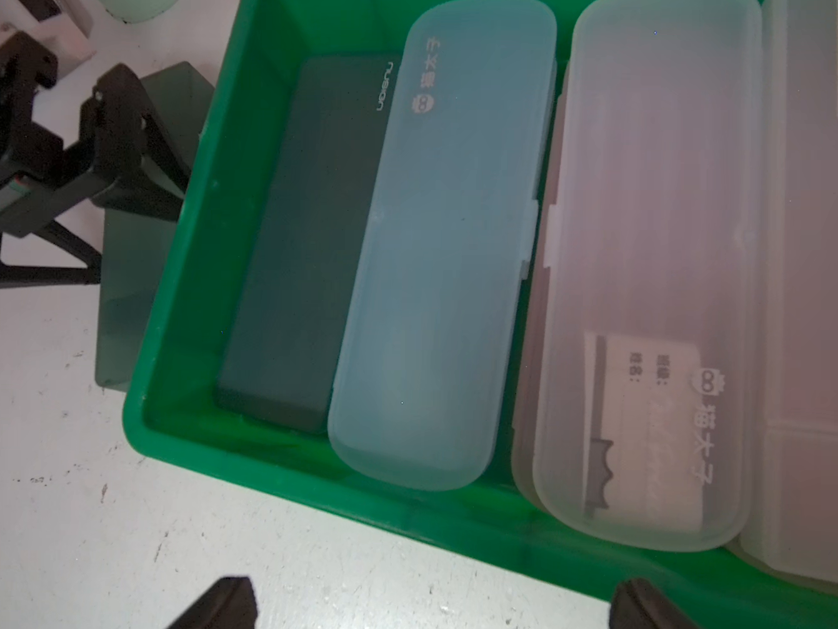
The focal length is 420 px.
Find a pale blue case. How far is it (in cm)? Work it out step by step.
Position in the image: (450, 233)
Edge pixels: (367, 223), (530, 254)
Size in the image = sqrt((530 - 367)**2 + (254 - 223)**2) = 166 px
Actual size ~ 8.0 cm
Distance from the camera = focal length * actual size / size in the image = 420 * 8.0 / 166 = 20.2 cm
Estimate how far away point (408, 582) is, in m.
0.209
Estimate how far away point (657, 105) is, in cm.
18.2
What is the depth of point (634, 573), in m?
0.133
